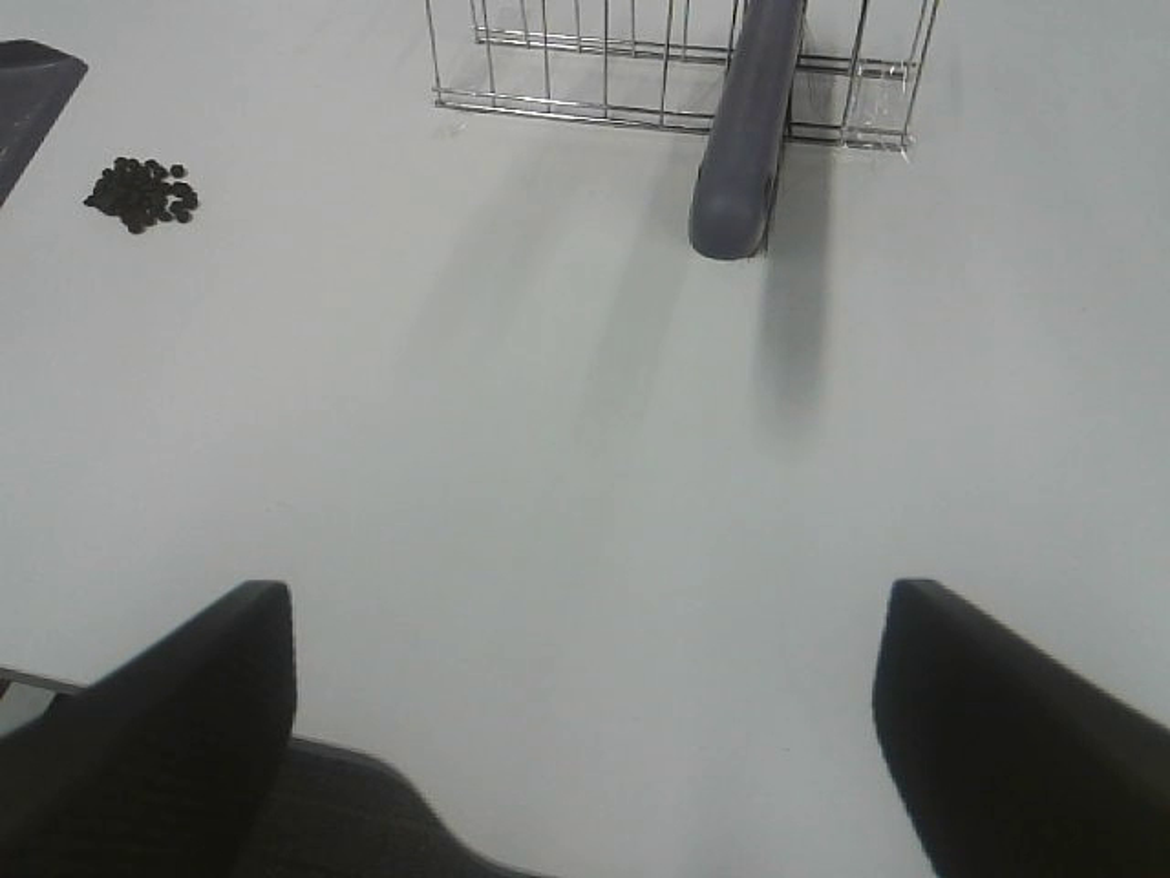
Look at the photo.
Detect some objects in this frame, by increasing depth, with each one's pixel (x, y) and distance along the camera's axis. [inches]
- dark gray handle: [732, 196]; 12.7 in
- dark gray dustpan: [37, 81]; 24.0 in
- metal wire basket: [646, 64]; 24.3 in

